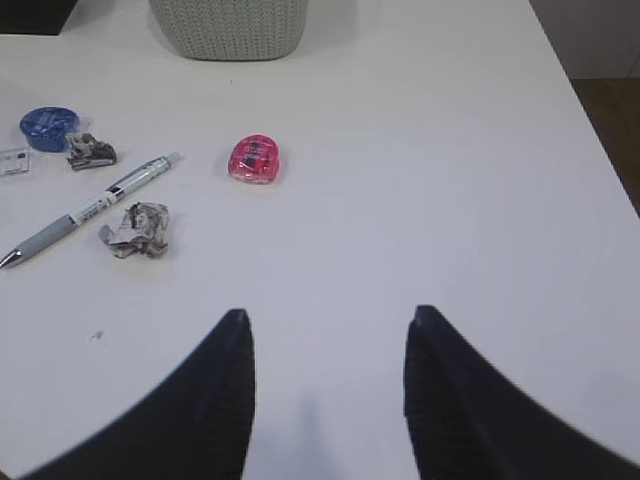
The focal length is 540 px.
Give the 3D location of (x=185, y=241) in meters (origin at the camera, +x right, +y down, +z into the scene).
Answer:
(-0.098, 0.001, 0.400)

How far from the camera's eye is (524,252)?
1.290 ft

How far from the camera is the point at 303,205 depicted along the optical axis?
419 mm

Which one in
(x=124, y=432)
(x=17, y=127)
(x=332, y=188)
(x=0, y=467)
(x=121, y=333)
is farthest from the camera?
(x=17, y=127)

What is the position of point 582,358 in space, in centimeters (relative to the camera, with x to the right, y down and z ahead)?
(16.6, 7.4, 34.8)

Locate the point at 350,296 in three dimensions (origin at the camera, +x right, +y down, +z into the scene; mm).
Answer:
(20, 38, 373)

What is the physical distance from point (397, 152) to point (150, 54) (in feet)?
0.870

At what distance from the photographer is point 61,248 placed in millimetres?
396

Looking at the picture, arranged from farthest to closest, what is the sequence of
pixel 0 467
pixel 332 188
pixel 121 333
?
1. pixel 332 188
2. pixel 121 333
3. pixel 0 467

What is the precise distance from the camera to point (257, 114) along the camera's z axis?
1.573 ft

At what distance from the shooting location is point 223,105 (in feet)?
1.595

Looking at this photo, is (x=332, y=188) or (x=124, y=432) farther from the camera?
(x=332, y=188)

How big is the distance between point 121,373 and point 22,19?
0.394 metres

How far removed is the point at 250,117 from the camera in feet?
1.567

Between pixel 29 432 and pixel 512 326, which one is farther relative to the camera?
pixel 512 326

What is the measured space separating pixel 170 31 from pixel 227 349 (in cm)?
46.6

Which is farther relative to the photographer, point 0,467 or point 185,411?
point 0,467

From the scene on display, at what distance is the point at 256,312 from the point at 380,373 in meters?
0.090

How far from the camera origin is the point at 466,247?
396 millimetres

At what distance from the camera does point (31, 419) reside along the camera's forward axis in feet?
1.078

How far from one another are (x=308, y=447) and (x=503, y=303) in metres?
0.158

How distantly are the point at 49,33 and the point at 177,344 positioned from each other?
0.378 meters

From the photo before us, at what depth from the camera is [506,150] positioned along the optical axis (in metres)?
0.452
